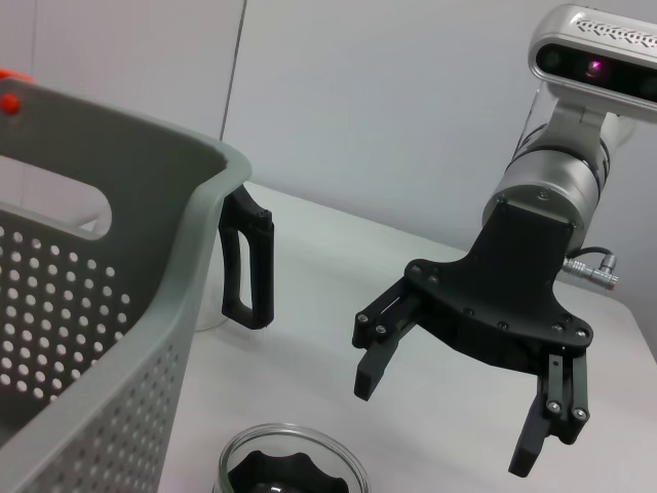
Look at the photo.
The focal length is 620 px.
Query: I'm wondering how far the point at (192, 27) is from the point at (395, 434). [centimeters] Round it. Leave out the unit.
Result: 50
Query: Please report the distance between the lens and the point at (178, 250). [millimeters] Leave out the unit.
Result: 195
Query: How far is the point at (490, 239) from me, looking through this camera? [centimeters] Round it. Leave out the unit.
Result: 33
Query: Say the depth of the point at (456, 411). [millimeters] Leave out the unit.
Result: 473
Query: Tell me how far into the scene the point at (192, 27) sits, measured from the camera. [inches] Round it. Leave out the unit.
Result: 28
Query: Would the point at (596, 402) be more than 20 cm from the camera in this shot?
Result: yes
